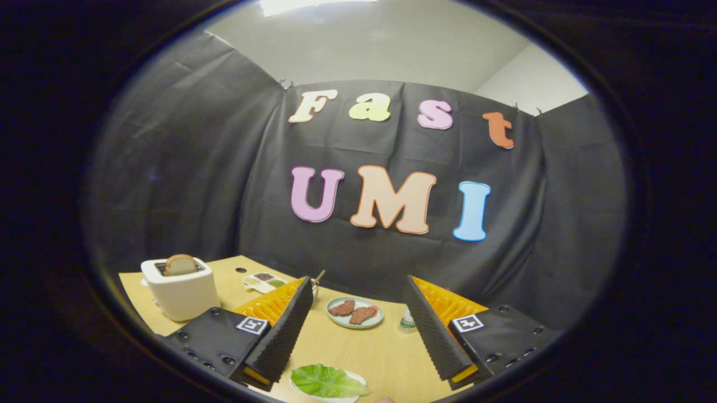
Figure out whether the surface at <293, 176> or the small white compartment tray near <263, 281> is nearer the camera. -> the small white compartment tray near <263, 281>
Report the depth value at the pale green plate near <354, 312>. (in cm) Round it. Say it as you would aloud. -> fifty-four centimetres
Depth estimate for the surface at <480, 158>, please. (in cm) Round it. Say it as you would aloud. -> seventy centimetres
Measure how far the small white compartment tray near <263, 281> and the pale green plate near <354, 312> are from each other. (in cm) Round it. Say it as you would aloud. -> thirty-nine centimetres
